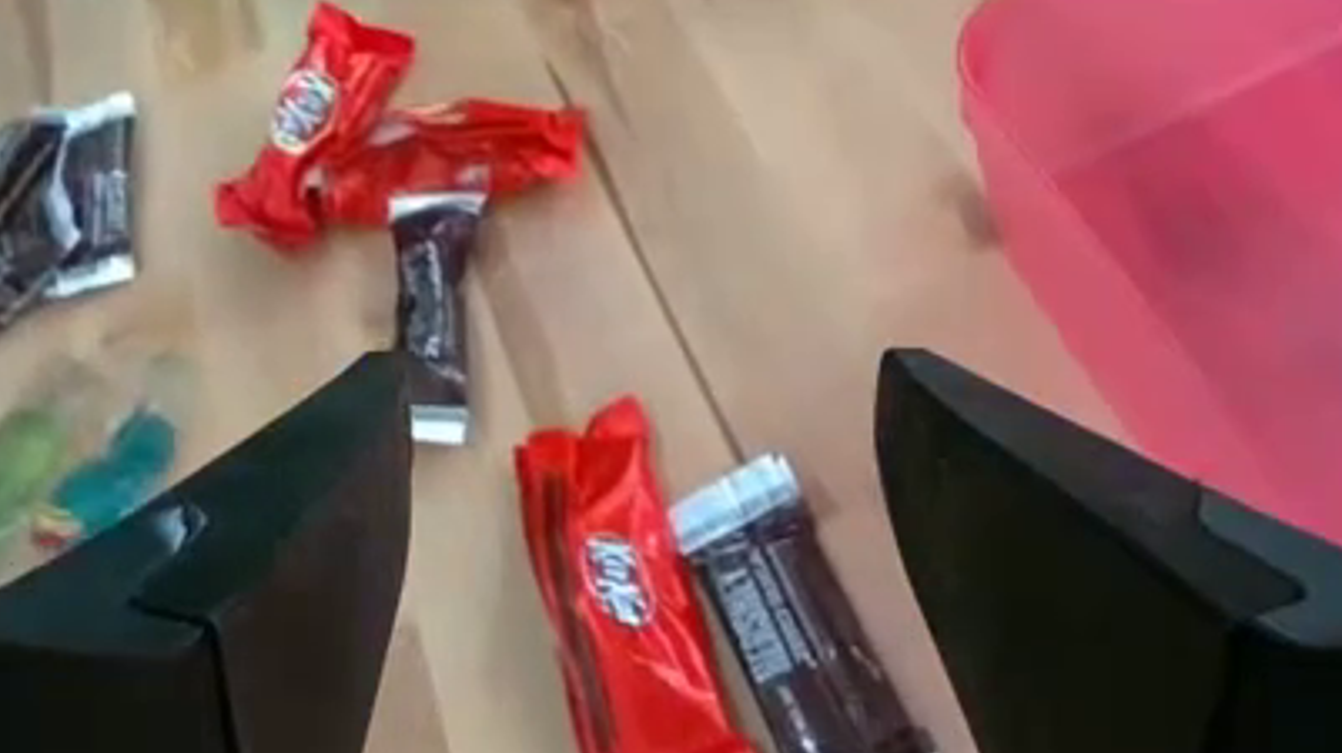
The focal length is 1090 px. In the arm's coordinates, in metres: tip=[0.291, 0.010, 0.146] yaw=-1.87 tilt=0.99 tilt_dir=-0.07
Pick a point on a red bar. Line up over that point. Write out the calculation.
Red bar: at (627, 600)
Going straight down, the gripper lands at: (851, 685)
Error right in the picture ≈ -0.044 m
Error up in the picture ≈ 0.019 m
Picture right, in the arm's axes = (cos(yaw), sin(yaw)) = (cos(-1.87), sin(-1.87)) = (-0.295, -0.956)
Picture up, in the arm's axes = (-sin(yaw), cos(yaw)) = (0.956, -0.295)
Move = error right × picture right + error up × picture up = -0.044 × (-0.295, -0.956) + 0.019 × (0.956, -0.295) = (0.031, 0.036) m
Goal = tip + move = (0.291, 0.010) + (0.031, 0.036) = (0.322, 0.046) m
Distance to move = √(0.031² + 0.036²) = 0.048 m
Already lined up (within 0.02 m)? 0.048 ≥ 0.02, so no
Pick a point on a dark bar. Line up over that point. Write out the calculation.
Dark bar: at (794, 630)
Going straight down, the gripper lands at: (851, 685)
Error right in the picture ≈ -0.010 m
Error up in the picture ≈ 0.012 m
Picture right, in the arm's axes = (cos(yaw), sin(yaw)) = (cos(-1.87), sin(-1.87)) = (-0.295, -0.956)
Picture up, in the arm's axes = (-sin(yaw), cos(yaw)) = (0.956, -0.295)
Move = error right × picture right + error up × picture up = -0.010 × (-0.295, -0.956) + 0.012 × (0.956, -0.295) = (0.014, 0.006) m
Goal = tip + move = (0.291, 0.010) + (0.014, 0.006) = (0.305, 0.016) m
Distance to move = √(0.014² + 0.006²) = 0.015 m
Already lined up (within 0.02 m)? 0.015 < 0.02, so yes
